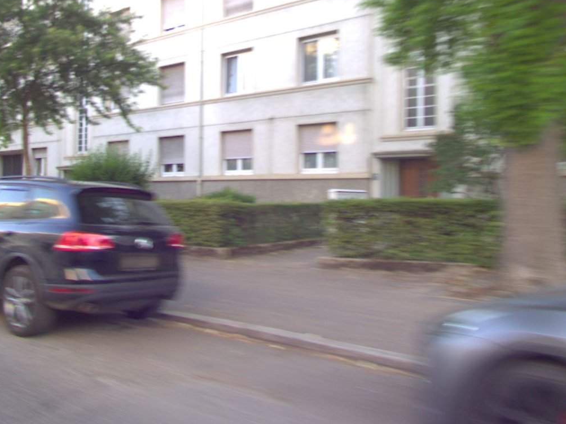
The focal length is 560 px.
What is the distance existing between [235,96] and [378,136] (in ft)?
19.8

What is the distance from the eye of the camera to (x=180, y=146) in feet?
76.1

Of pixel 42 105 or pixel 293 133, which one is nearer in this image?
pixel 42 105

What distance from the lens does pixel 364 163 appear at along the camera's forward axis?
720 inches

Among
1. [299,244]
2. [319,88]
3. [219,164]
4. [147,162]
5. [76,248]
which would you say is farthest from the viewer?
[219,164]

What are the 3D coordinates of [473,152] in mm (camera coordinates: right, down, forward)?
(4044, -1258, 12598)

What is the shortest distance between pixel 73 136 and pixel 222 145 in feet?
34.0

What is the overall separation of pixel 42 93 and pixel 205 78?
325 inches

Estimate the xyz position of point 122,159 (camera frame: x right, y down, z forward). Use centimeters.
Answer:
(-589, -187, 2010)

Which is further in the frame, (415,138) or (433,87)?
(433,87)

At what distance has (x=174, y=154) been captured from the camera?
23445 mm

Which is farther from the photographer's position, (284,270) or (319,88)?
(319,88)

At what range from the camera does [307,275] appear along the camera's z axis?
33.1 feet

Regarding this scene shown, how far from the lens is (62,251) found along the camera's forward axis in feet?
17.9

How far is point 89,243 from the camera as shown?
18.3 feet

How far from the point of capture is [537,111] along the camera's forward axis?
7.24m

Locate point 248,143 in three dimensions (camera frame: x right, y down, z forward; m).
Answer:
(-1.33, -2.51, 21.17)

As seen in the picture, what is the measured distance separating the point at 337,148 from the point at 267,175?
2.88 m

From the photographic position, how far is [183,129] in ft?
74.9

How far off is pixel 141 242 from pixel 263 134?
1487 cm

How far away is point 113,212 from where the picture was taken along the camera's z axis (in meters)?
5.91

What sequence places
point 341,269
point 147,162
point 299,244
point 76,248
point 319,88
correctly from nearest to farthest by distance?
point 76,248 < point 341,269 < point 299,244 < point 319,88 < point 147,162

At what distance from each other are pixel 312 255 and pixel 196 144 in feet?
35.2
